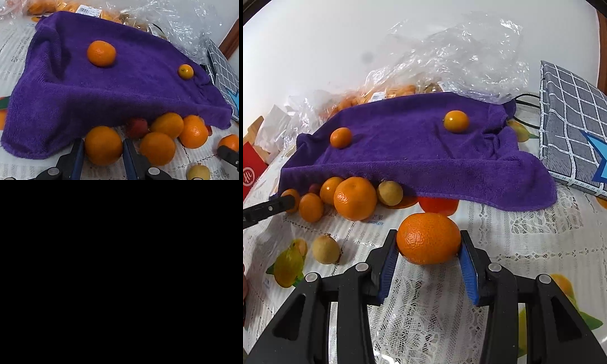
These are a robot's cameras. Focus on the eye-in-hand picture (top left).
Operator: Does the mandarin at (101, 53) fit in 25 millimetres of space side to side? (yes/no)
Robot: no
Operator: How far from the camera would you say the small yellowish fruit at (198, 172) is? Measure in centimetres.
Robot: 12.8
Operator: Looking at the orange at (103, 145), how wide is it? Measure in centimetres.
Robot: 2.9
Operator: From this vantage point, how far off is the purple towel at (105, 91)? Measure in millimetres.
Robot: 130
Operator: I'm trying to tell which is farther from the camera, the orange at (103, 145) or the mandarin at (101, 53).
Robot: mandarin
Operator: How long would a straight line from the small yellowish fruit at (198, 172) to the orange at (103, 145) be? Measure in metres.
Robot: 0.114
